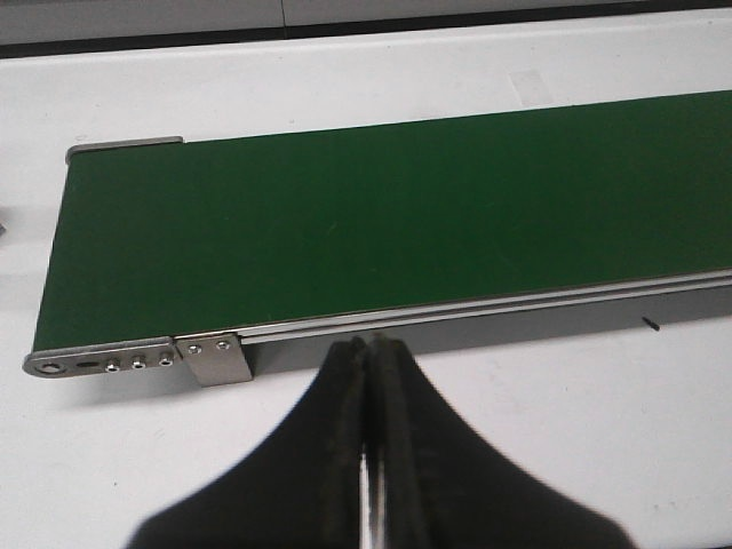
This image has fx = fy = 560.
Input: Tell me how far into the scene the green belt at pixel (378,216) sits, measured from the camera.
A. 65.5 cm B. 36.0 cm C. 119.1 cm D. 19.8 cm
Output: B.
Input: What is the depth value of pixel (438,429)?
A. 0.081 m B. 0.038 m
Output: A.
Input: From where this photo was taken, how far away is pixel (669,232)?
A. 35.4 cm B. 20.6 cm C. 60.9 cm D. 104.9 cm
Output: A.
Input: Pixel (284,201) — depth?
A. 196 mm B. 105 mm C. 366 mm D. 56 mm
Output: C.
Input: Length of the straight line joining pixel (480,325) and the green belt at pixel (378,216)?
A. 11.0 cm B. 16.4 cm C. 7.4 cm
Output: A.
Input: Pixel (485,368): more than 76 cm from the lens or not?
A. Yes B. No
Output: B.
